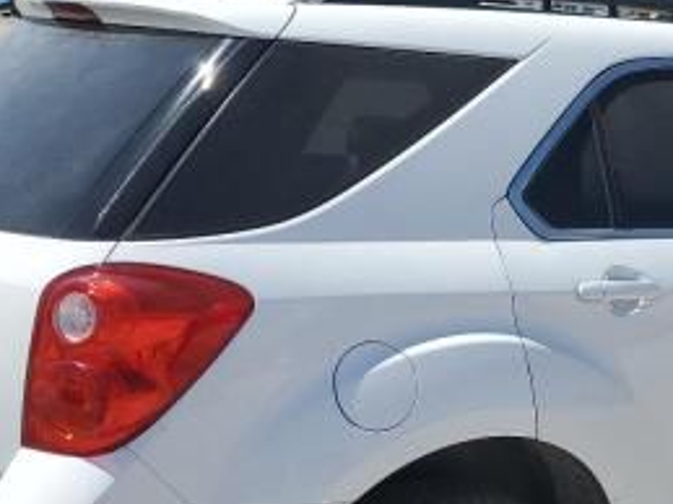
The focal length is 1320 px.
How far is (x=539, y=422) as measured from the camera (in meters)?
2.87

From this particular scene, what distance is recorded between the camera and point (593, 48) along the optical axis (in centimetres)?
321

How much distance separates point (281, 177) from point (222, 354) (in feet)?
1.36

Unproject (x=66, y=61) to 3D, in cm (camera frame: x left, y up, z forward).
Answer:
(59, 42, 313)

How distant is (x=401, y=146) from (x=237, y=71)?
1.24ft

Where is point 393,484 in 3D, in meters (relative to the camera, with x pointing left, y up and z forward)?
(-0.12, -0.49, 2.80)

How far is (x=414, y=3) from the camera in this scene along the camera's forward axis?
124 inches

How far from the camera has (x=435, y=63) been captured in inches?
119

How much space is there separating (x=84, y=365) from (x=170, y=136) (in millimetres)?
502

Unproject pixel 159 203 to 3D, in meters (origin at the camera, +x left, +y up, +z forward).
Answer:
(0.34, 0.09, 2.67)

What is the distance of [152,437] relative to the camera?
2.53 m

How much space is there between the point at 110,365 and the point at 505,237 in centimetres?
92

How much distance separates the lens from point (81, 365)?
2547mm

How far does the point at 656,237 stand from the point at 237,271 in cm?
111

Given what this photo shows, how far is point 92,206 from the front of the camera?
8.90ft

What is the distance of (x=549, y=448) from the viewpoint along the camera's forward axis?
293 cm

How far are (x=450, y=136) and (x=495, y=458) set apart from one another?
74 centimetres

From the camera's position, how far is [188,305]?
2.57 m
